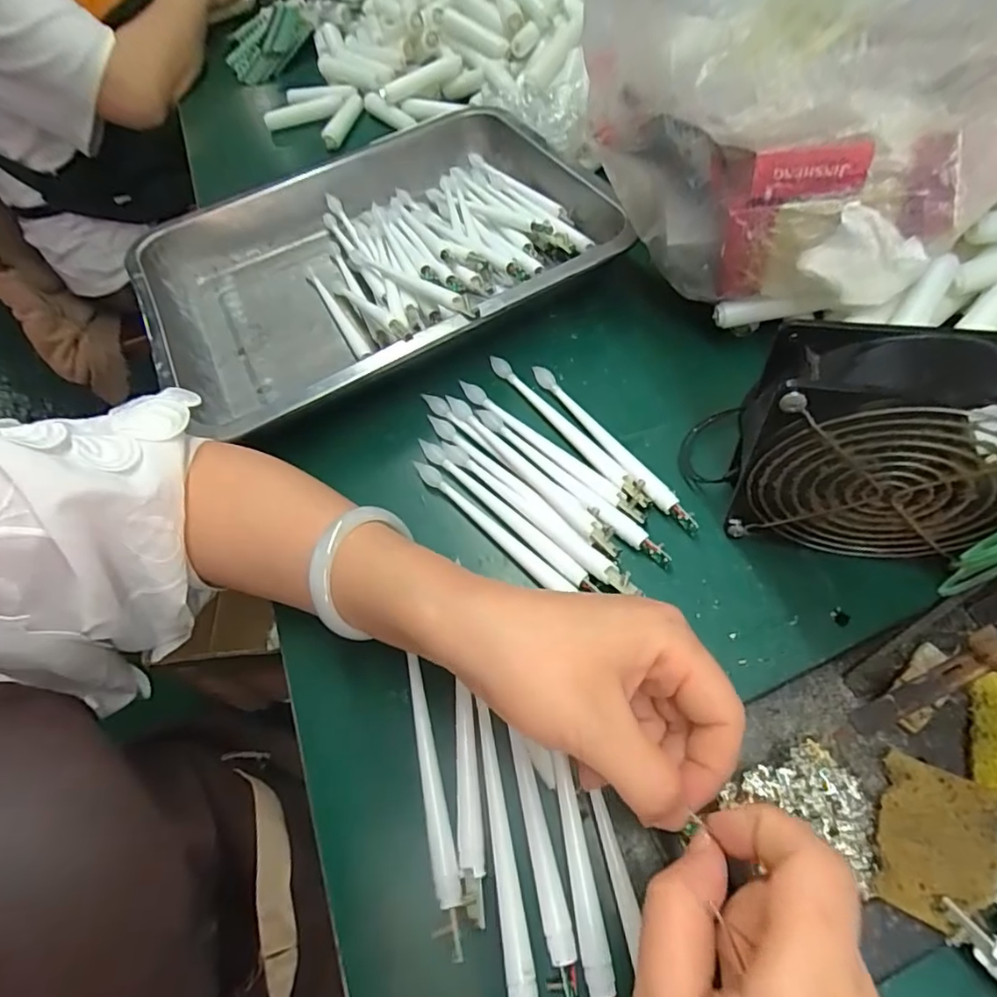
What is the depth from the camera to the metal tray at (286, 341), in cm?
45.4
